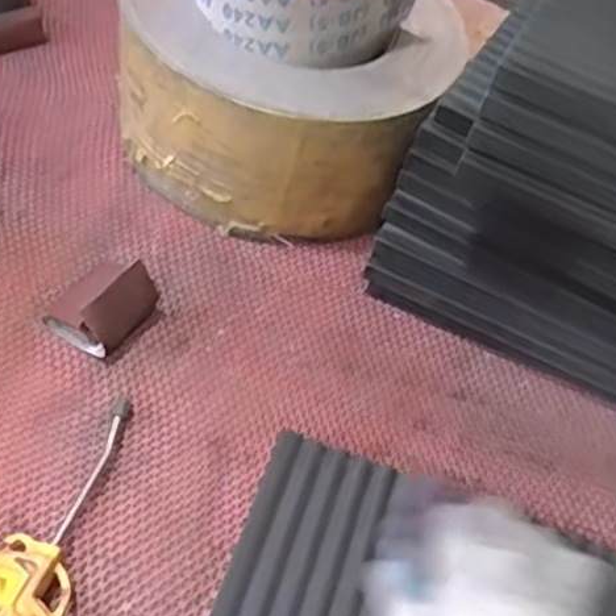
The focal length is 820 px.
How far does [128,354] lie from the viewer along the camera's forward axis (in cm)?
52.0

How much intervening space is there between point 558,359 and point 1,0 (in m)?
0.53

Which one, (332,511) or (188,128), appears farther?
(188,128)

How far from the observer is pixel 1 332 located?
515 mm

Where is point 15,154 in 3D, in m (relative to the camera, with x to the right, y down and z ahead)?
(-0.220, -0.115, 0.624)

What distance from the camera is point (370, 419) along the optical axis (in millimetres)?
526

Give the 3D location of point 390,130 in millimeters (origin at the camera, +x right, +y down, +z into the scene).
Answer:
(55, -117, 550)

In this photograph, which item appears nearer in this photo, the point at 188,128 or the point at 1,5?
the point at 188,128

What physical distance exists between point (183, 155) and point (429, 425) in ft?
0.82

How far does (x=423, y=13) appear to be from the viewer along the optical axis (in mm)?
613

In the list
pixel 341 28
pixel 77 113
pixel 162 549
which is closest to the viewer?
pixel 162 549

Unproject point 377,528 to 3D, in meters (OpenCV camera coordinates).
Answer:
(0.039, 0.125, 0.458)

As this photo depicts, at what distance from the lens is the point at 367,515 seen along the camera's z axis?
1.526ft

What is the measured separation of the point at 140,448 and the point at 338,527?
12.6 centimetres

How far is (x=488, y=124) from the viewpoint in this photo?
1.605 feet

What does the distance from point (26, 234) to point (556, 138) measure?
359 millimetres

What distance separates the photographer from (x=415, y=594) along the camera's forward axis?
0.40 meters

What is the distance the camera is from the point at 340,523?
46.0 cm

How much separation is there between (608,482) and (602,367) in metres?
0.09

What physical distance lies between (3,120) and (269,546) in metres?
0.41

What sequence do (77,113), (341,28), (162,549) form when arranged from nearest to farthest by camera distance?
(162,549) → (341,28) → (77,113)

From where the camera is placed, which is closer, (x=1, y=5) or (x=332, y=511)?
(x=332, y=511)

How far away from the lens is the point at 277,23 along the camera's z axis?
1.765 feet
